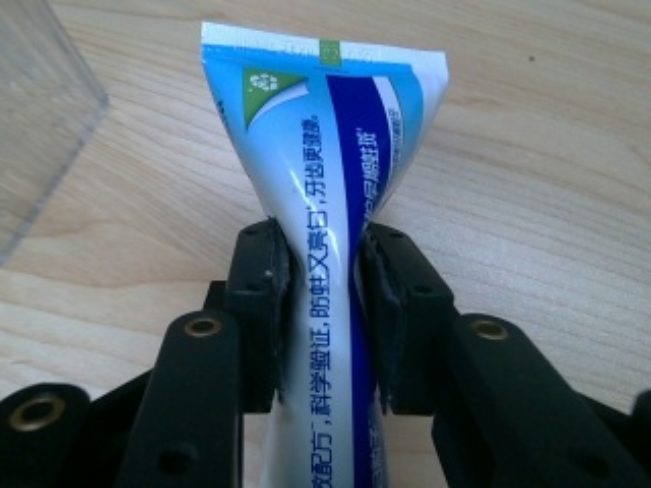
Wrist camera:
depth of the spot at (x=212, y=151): 16 cm
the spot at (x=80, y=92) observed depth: 15 cm
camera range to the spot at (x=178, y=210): 15 cm
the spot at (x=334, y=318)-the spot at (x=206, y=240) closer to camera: The spot at (x=334, y=318)
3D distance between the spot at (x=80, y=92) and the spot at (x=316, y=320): 13 cm
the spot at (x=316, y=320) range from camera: 8 cm
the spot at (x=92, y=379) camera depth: 14 cm
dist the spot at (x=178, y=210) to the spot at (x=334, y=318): 9 cm
